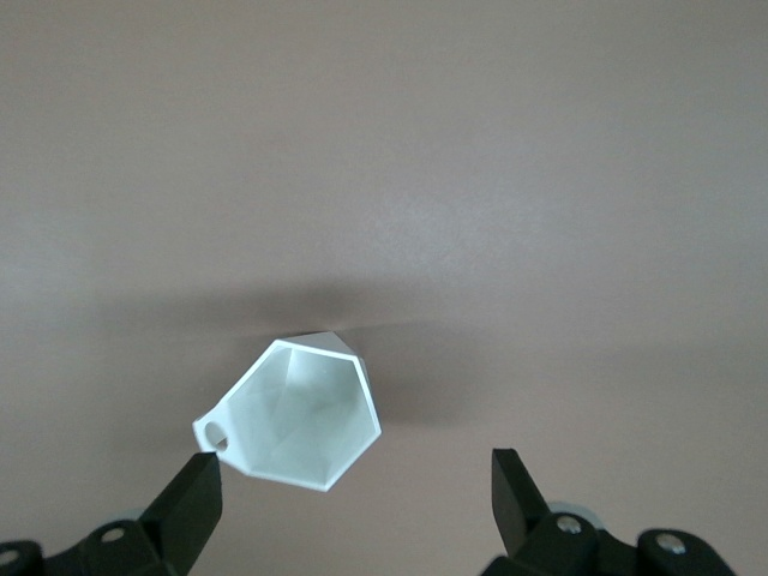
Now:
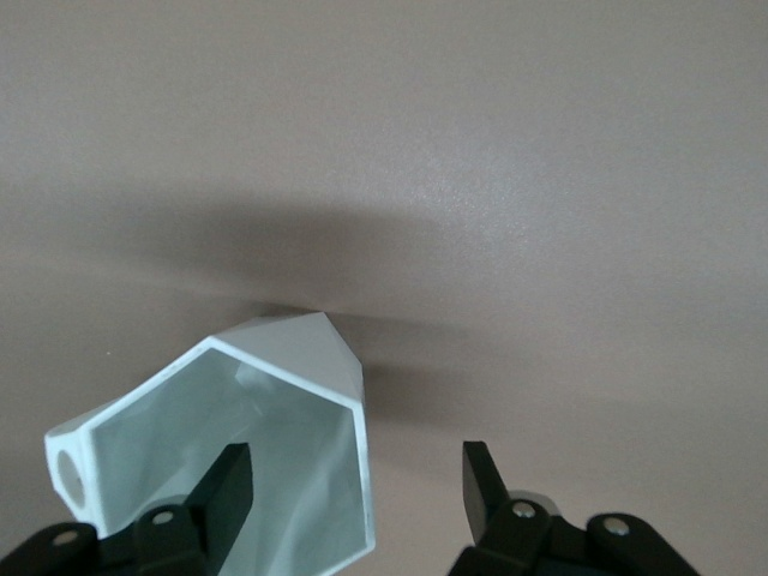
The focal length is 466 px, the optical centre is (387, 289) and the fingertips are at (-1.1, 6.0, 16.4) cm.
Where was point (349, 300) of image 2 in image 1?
[348, 320]
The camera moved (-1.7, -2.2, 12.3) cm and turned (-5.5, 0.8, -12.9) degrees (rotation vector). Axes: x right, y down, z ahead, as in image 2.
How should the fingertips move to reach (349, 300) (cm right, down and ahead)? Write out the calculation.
Match in image 1: (348, 320)
Lens distortion: small
With the camera's turn undone = (348, 320) rotated by (5.5, -0.8, 12.9) degrees = (341, 265)
Shift in y = 265 - 300 = -35 px
Pixels from centre = 265 - 289 = -24 px
Depth = (focal length * move down - pixels from centre * move ahead) / shift = (466 * (-2.2) - (-24) * 12.3) / (-35) = (-1025.2 - (-295.2)) / (-35) = -730 / (-35) = 20.9 cm
Right of the camera = (x - centre x) * depth / focal length = (349 - 387) * 20.9 / 466 = -1.7 cm
Down from the camera = (y - centre y) * depth / focal length = (300 - 289) * 20.9 / 466 = 0.5 cm
Offset = (right, down, depth) - fingertips = (-1.7, 0.5, 20.9) - (-1.1, 6.0, 16.4) = (-0.6, -5.5, 4.5) cm
Between the fingers? no
